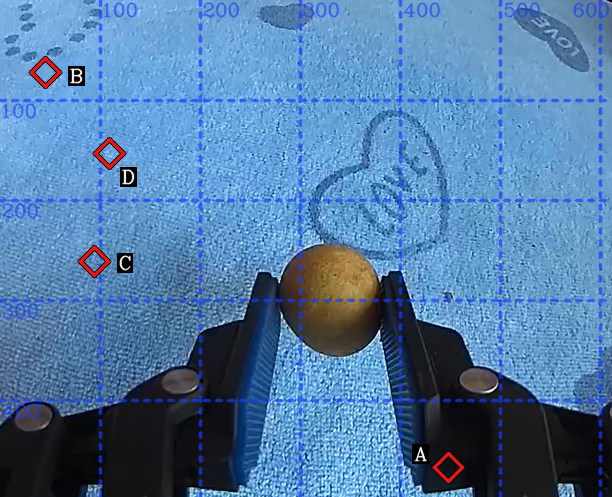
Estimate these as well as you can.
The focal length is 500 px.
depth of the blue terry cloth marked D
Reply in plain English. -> From the lens, the blue terry cloth marked D is about 18.2 cm away.
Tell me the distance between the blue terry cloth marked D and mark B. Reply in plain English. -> The segment joining the blue terry cloth marked D and mark B has a length of 6.0 cm.
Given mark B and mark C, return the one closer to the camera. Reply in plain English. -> Of mark B and mark C, nearest the camera position is mark C.
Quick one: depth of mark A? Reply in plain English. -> In this image, the depth of mark A is roughly 6.9 cm.
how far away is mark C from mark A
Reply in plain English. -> The distance separating mark A and mark C is roughly 13.2 cm.
